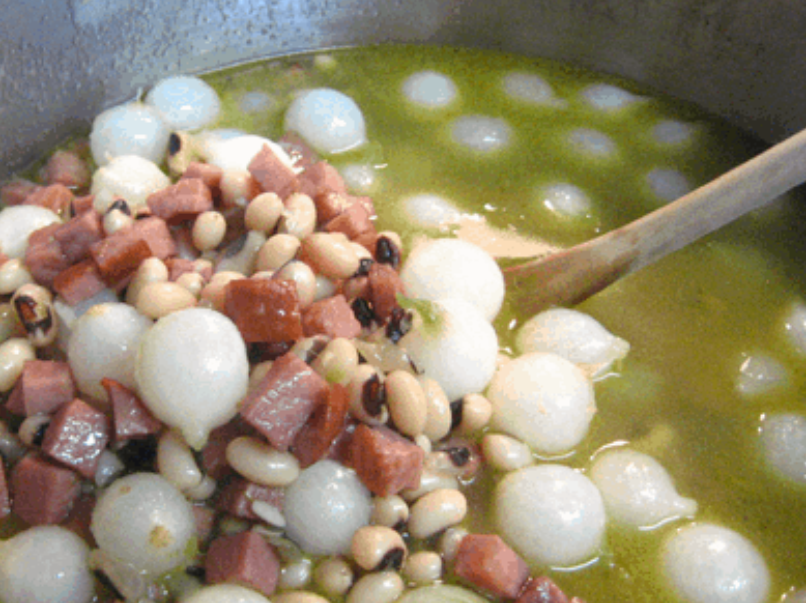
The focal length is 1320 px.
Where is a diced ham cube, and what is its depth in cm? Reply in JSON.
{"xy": [284, 400], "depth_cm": 20.3}
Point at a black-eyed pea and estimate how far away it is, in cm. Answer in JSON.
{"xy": [262, 463], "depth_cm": 20.2}
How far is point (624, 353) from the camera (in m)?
0.246
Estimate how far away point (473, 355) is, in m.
0.228
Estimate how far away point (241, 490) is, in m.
0.207
